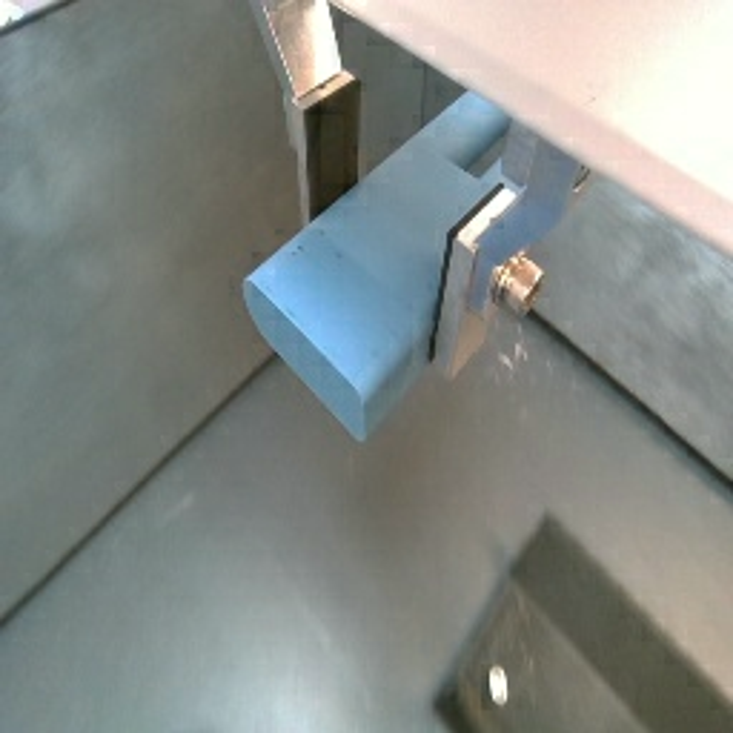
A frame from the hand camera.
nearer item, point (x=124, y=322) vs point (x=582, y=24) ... point (x=582, y=24)
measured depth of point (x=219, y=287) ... 32 cm
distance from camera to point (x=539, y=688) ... 26 cm
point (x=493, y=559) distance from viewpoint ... 29 cm
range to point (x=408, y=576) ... 29 cm
